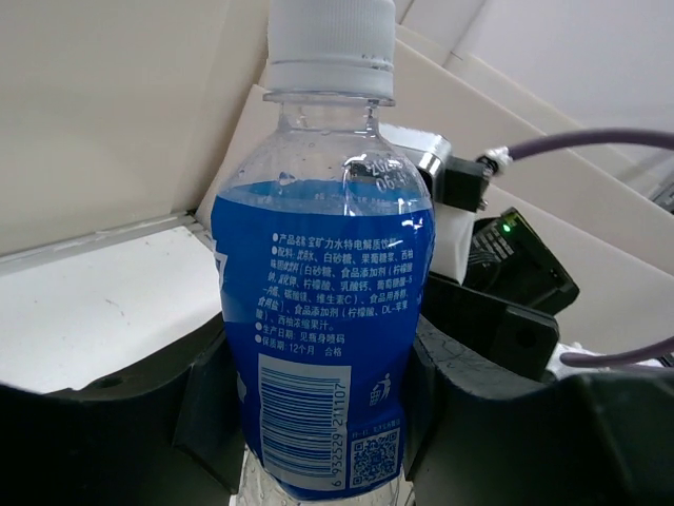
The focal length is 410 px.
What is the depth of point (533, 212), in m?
0.717
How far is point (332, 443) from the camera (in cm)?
9.1
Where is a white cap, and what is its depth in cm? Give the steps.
Location: (329, 44)
Endpoints: (268, 46), (393, 49)
Apparent size = sqrt((393 - 268)^2 + (49 - 46)^2) = 125 px
Real size: about 2.8 cm
Depth = focal length * real size / apparent size = 410 * 2.8 / 125 = 9.2 cm
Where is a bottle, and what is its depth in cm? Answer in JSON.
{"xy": [323, 234], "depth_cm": 7.8}
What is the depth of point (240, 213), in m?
0.084
